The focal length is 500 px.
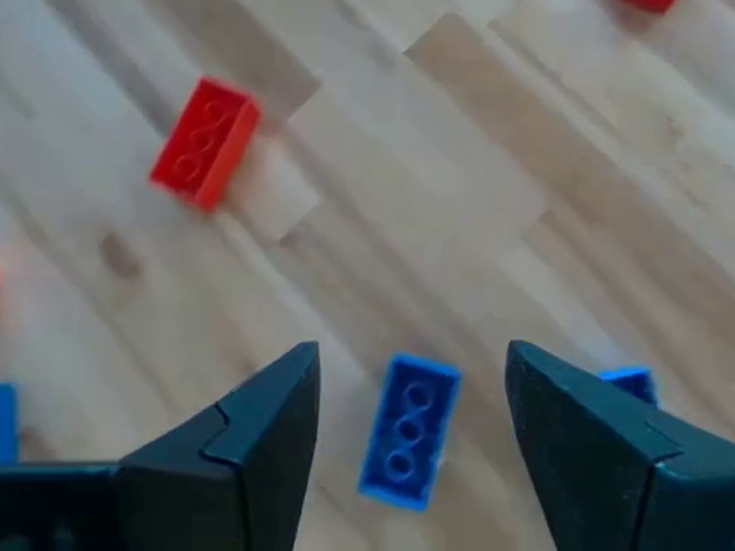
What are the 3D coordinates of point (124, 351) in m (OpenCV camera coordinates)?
(-0.135, 0.042, 0.276)

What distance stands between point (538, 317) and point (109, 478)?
0.785ft

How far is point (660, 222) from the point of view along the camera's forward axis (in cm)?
24.7

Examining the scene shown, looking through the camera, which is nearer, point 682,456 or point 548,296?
point 682,456

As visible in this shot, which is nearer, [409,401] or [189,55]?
[409,401]

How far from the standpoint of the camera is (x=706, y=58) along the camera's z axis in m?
0.254

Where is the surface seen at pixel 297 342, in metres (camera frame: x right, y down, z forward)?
(-0.037, 0.036, 0.264)

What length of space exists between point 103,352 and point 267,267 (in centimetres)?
10.5

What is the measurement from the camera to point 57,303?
285 millimetres

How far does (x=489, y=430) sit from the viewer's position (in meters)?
0.246

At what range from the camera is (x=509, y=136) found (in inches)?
10.33

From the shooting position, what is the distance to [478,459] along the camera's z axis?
0.245 metres

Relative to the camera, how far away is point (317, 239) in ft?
0.884

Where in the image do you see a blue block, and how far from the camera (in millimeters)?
(408, 429), 234 millimeters

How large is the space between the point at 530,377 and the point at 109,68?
317 mm

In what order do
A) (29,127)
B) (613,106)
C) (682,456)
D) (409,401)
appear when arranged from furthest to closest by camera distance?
(29,127)
(613,106)
(409,401)
(682,456)

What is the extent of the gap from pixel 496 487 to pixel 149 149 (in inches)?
10.48

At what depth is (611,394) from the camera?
78 millimetres
